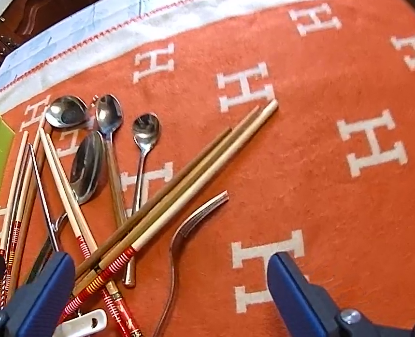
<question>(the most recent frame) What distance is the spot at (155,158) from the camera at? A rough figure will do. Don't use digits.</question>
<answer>Twenty-four centimetres.</answer>
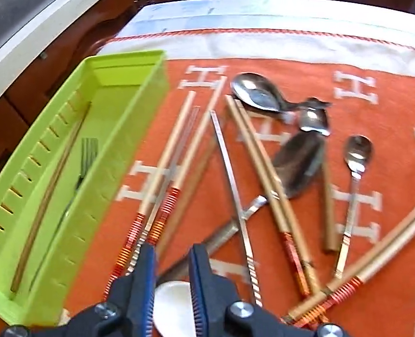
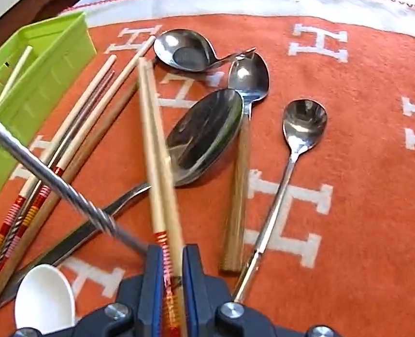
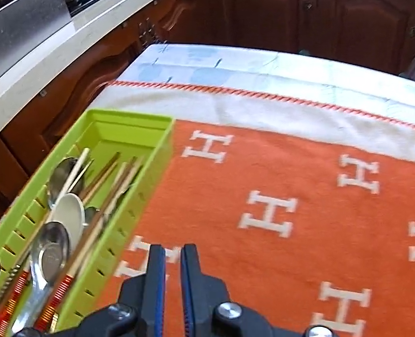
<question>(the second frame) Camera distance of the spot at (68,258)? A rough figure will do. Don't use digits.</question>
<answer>Twenty centimetres.</answer>
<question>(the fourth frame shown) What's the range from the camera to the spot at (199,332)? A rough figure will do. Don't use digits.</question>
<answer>Seven centimetres.</answer>
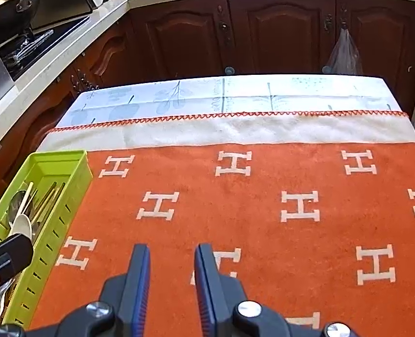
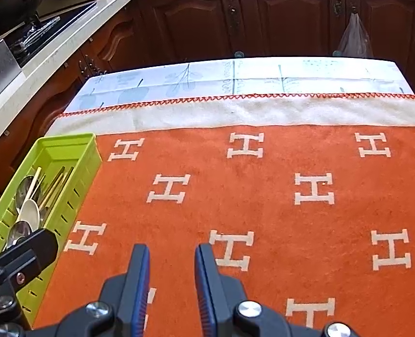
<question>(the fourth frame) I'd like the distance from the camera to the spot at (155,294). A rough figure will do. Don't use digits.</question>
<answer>Eight centimetres.</answer>
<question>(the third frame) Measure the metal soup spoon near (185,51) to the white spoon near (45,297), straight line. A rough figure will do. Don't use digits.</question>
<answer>Twenty centimetres.</answer>
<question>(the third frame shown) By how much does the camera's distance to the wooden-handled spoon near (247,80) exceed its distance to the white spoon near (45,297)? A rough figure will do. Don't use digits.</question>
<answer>Six centimetres.</answer>
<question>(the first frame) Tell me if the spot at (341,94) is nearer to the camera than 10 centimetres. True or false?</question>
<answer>False.</answer>
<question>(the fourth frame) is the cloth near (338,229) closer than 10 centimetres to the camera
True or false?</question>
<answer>False.</answer>
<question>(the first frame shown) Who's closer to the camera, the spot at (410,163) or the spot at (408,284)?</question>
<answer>The spot at (408,284).</answer>
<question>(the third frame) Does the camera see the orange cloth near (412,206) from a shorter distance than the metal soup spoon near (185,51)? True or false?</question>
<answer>True.</answer>
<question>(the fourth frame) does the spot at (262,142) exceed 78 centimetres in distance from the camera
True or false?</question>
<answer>False.</answer>
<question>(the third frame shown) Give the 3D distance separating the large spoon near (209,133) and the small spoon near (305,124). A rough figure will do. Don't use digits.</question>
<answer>Six centimetres.</answer>
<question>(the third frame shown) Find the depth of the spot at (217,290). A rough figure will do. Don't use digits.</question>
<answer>Nine centimetres.</answer>
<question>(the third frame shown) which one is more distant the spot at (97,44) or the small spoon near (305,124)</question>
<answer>The spot at (97,44).</answer>
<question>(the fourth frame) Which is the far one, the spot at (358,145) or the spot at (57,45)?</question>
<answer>The spot at (57,45).</answer>
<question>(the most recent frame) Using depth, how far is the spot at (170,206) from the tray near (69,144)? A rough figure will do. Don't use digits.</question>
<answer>Twenty centimetres.</answer>
